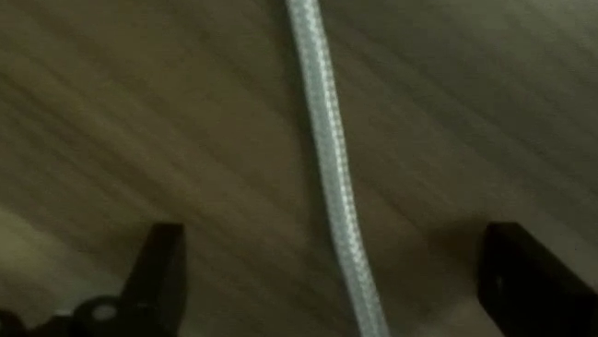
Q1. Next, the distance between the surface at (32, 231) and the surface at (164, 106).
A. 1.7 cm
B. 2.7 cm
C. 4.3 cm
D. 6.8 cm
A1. C.

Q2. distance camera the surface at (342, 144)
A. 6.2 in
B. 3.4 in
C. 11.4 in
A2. A.

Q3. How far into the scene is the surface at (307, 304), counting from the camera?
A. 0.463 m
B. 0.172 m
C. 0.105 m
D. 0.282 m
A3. B.

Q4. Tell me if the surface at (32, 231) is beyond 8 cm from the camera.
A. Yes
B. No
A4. A.

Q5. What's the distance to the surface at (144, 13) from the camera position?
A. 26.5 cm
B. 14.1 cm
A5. B.

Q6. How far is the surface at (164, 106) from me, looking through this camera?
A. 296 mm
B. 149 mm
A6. B.

